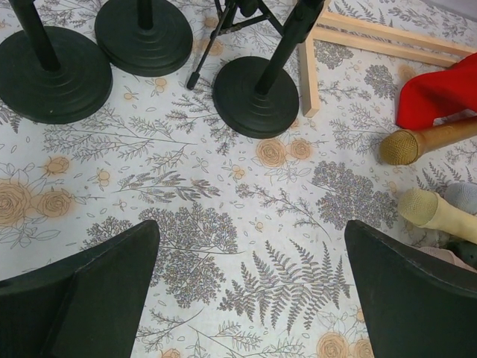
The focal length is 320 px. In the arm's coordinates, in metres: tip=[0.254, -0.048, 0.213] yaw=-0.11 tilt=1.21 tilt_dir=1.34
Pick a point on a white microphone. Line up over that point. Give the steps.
White microphone: at (469, 197)
Spot straight below the gripper: (197, 258)
Offset right in the image ~ 0.346 m
Offset up in the image ~ 0.084 m
Image right, in the arm's axes = (cos(yaw), sin(yaw)) = (cos(-0.11), sin(-0.11)) = (0.994, -0.110)
Image up, in the arm's axes = (-sin(yaw), cos(yaw)) = (0.110, 0.994)
Move = offset right * image right + offset up * image up = 0.346 * (0.994, -0.110) + 0.084 * (0.110, 0.994) = (0.353, 0.045) m
Goal = tip + move = (0.254, -0.048) + (0.353, 0.045) = (0.607, -0.003) m
Length of the move = sqrt(0.353**2 + 0.045**2) = 0.356 m
Already lined up (within 0.02 m)? 0.356 >= 0.02, so no
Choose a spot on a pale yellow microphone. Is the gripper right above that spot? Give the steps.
Pale yellow microphone: at (425, 209)
Spot straight below the gripper: (197, 258)
Offset right in the image ~ 0.269 m
Offset up in the image ~ 0.063 m
Image right, in the arm's axes = (cos(yaw), sin(yaw)) = (cos(-0.11), sin(-0.11)) = (0.994, -0.110)
Image up, in the arm's axes = (-sin(yaw), cos(yaw)) = (0.110, 0.994)
Move = offset right * image right + offset up * image up = 0.269 * (0.994, -0.110) + 0.063 * (0.110, 0.994) = (0.274, 0.033) m
Goal = tip + move = (0.254, -0.048) + (0.274, 0.033) = (0.528, -0.015) m
Length of the move = sqrt(0.274**2 + 0.033**2) = 0.276 m
Lined up (within 0.02 m)? 0.276 >= 0.02, so no
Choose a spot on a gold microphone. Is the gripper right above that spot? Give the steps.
Gold microphone: at (407, 145)
Spot straight below the gripper: (197, 258)
Offset right in the image ~ 0.254 m
Offset up in the image ~ 0.146 m
Image right, in the arm's axes = (cos(yaw), sin(yaw)) = (cos(-0.11), sin(-0.11)) = (0.994, -0.110)
Image up, in the arm's axes = (-sin(yaw), cos(yaw)) = (0.110, 0.994)
Move = offset right * image right + offset up * image up = 0.254 * (0.994, -0.110) + 0.146 * (0.110, 0.994) = (0.269, 0.117) m
Goal = tip + move = (0.254, -0.048) + (0.269, 0.117) = (0.523, 0.069) m
Length of the move = sqrt(0.269**2 + 0.117**2) = 0.293 m
Lined up (within 0.02 m)? 0.293 >= 0.02, so no
